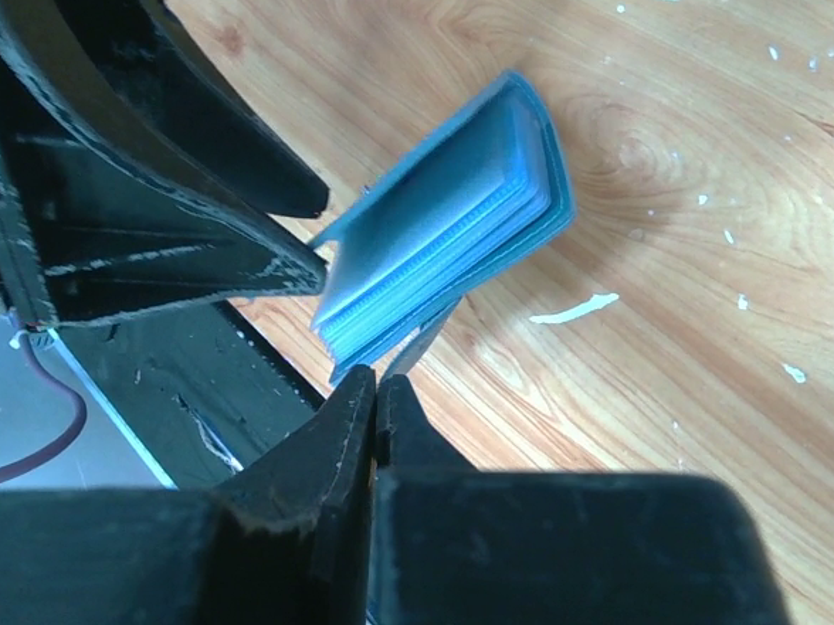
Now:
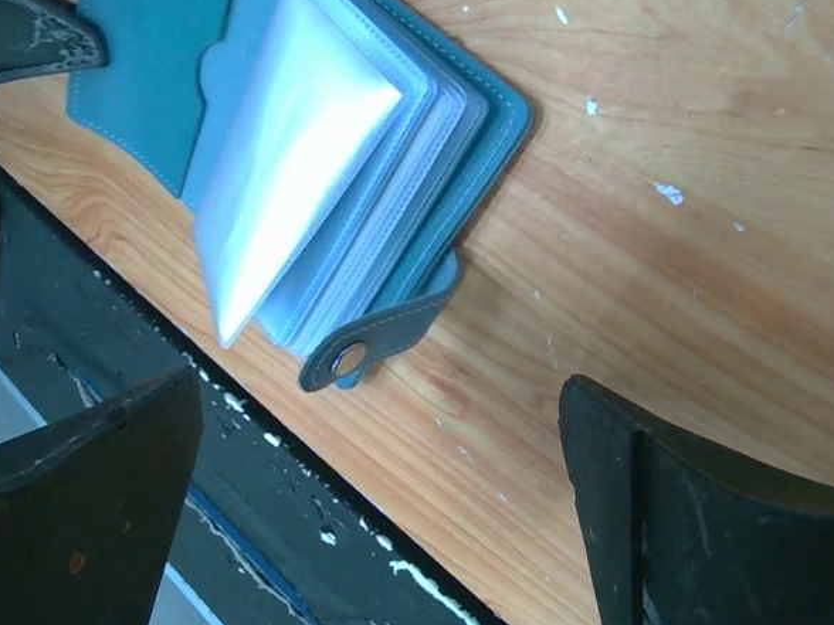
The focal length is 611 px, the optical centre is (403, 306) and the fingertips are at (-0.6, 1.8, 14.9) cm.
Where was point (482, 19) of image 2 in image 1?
[664, 223]
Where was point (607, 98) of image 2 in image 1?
[756, 300]
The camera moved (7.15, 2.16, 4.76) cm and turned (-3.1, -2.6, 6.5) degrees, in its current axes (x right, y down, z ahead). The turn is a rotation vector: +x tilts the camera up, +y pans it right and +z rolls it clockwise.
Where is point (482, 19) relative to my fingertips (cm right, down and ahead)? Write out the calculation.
Same point in image 1: (664, 223)
Lens distortion: small
Without the rotation = (664, 223) rotated by (3.1, 2.6, -6.5) degrees = (687, 155)
Parallax in x = 687 − 482 = 205 px
Pixels from centre = 687 − 403 = 284 px
Depth = (focal length × move right − pixels from centre × move ahead) ÷ parallax = (611 × 7.15 − 284 × 4.76) ÷ 205 = (4368.65 − 1351.84) ÷ 205 = 3016.81 ÷ 205 = 14.7 cm
Right of the camera = (x − centre x) × depth ÷ focal length = (482 − 403) × 14.7 ÷ 611 = 1.9 cm
Down from the camera = (y − centre y) × depth ÷ focal length = (19 − 306) × 14.7 ÷ 611 = -6.9 cm
Offset = (right, down, depth) − fingertips = (1.9, -6.9, 14.7) − (-0.6, 1.8, 14.9) = (2.5, -8.7, -0.2) cm
Would closing now pinch that exact spot? no
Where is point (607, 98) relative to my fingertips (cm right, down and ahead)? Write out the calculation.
Same point in image 1: (756, 300)
Lens distortion: small
Without the rotation = (756, 300) rotated by (3.1, 2.6, -6.5) degrees = (790, 223)
Parallax in x = 790 − 607 = 183 px
Pixels from centre = 790 − 403 = 387 px
Depth = (focal length × move right − pixels from centre × move ahead) ÷ parallax = (611 × 7.15 − 387 × 4.76) ÷ 183 = (4368.65 − 1842.12) ÷ 183 = 2526.53 ÷ 183 = 13.8 cm
Right of the camera = (x − centre x) × depth ÷ focal length = (607 − 403) × 13.8 ÷ 611 = 4.6 cm
Down from the camera = (y − centre y) × depth ÷ focal length = (98 − 306) × 13.8 ÷ 611 = -4.7 cm
Offset = (right, down, depth) − fingertips = (4.6, -4.7, 13.8) − (-0.6, 1.8, 14.9) = (5.2, -6.5, -1.1) cm
Would closing now pinch that exact spot? no
